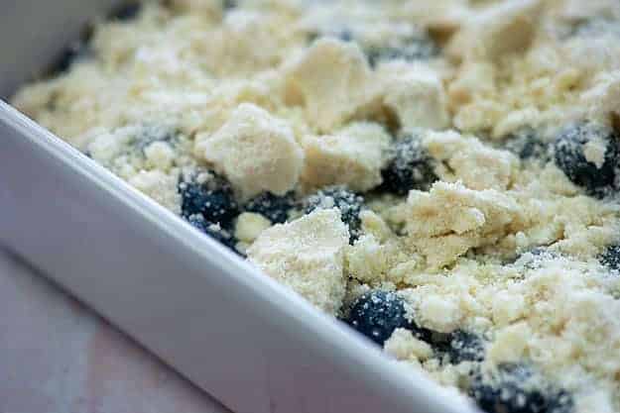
1. To pick up the blueberry seen at (580,163), how wide is it across? Tell me briefly.
Roughly 1.6 centimeters.
2. To pick up the dark blueberry seen at (378,315), how wide is it across? Tell me briefly.
Roughly 1.1 centimeters.
3. camera to the dark blueberry seen at (378,315) distance pls
Tell me briefly.
That's 27.2 centimeters.
4. Estimate how far the blueberry seen at (580,163) lies from the dark blueberry seen at (378,315) in the physical scene. Tell me briefly.
Somewhere around 5.8 centimeters.
